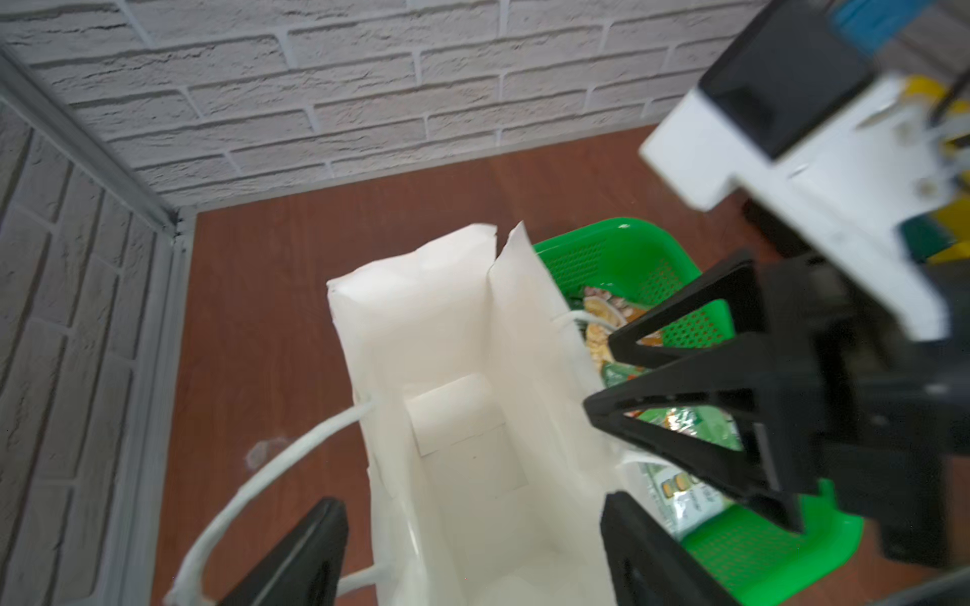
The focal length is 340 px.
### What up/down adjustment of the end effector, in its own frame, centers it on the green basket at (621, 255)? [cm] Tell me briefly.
You'd move 5.5cm down.

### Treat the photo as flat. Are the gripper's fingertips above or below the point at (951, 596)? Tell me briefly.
In the photo, the gripper's fingertips are above the point at (951, 596).

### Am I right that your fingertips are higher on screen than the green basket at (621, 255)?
No.

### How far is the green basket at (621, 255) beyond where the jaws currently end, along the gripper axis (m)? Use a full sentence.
The fingertips would draw even with the green basket at (621, 255) after a forward move of 0.367m.

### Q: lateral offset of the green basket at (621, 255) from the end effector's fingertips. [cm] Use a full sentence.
Laterally, the green basket at (621, 255) lies away from the gripper tips by 18.9cm right.

